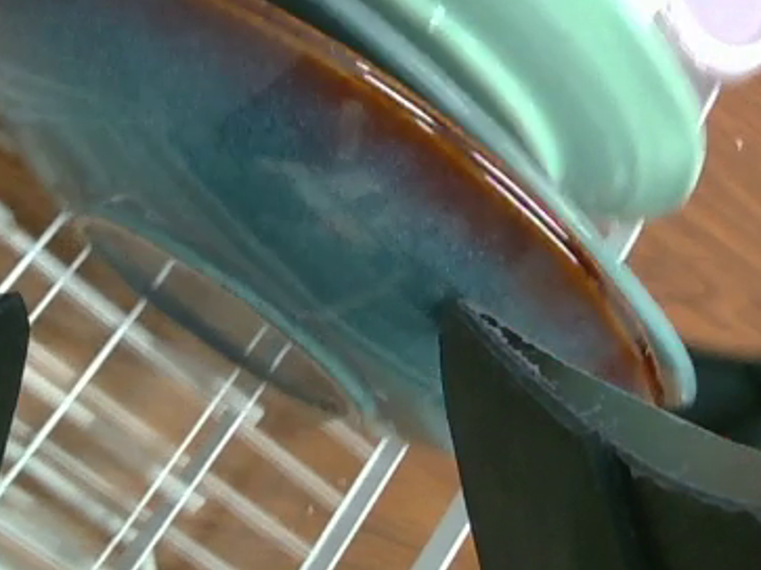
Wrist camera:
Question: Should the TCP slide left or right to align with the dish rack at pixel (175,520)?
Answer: Left

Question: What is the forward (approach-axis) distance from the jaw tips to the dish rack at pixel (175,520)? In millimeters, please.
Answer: 56 mm

